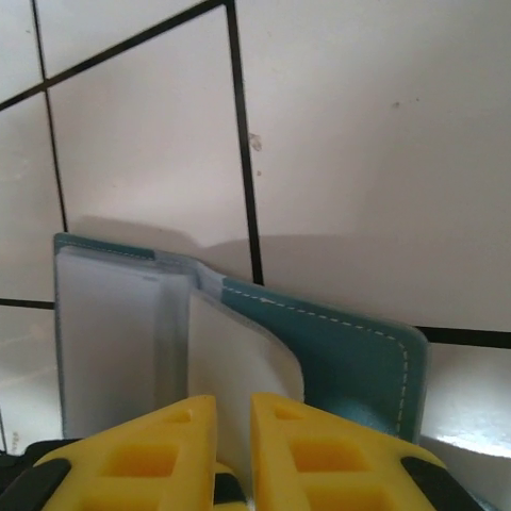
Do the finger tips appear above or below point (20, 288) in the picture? below
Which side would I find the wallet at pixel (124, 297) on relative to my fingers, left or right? left
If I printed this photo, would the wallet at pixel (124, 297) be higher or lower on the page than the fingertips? higher
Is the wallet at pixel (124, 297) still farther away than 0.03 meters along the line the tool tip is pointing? yes
